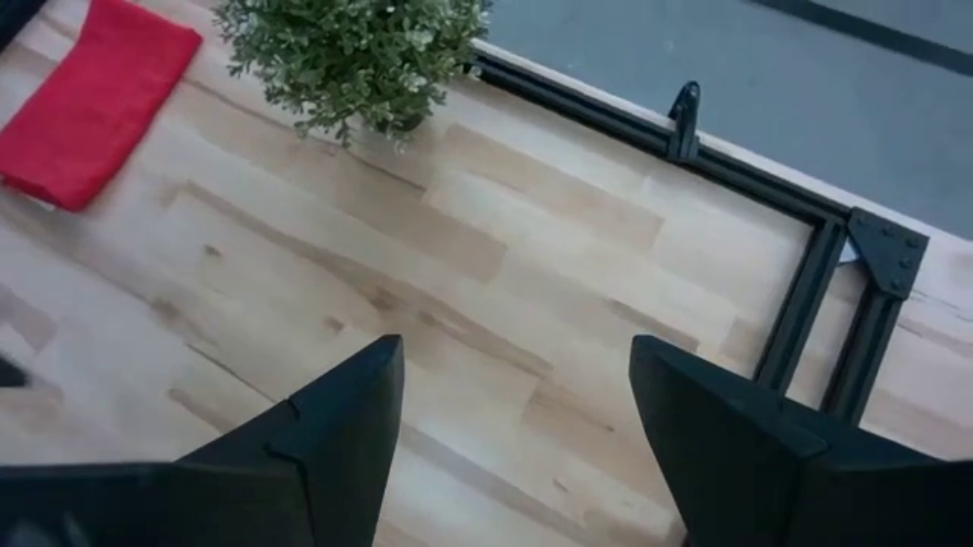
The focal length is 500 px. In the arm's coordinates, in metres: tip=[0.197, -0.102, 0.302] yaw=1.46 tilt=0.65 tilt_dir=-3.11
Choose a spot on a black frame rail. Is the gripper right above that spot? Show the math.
Black frame rail: pixel (806, 306)
Where the gripper would land: (537, 402)
Gap right in the image ≈ 0.221 m
Gap up in the image ≈ 0.074 m
Image right, in the arm's axes = (cos(yaw), sin(yaw)) = (cos(1.46), sin(1.46)) = (0.111, 0.994)
Image up, in the arm's axes = (-sin(yaw), cos(yaw)) = (-0.994, 0.111)
Move = gap right × image right + gap up × image up = 0.221 × (0.111, 0.994) + 0.074 × (-0.994, 0.111) = (-0.049, 0.228) m
Target = tip + move = (0.197, -0.102) + (-0.049, 0.228) = (0.148, 0.126) m
Length of the move = √((-0.049)² + 0.228²) = 0.233 m
Lined up (within 0.02 m)? 0.233 ≥ 0.02, so no
